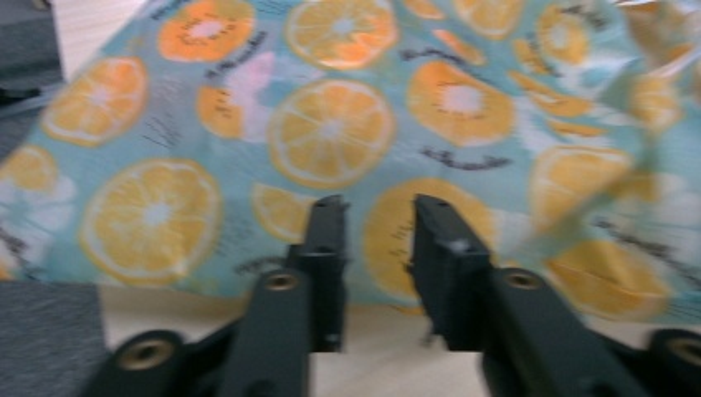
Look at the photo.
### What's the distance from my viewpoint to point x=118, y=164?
15.0 centimetres

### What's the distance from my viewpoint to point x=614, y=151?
13.4 centimetres

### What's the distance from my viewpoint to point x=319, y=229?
8.5 centimetres

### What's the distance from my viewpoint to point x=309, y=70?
15.6 centimetres

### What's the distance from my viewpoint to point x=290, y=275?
7.0 centimetres

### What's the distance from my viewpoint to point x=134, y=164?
15.0 centimetres

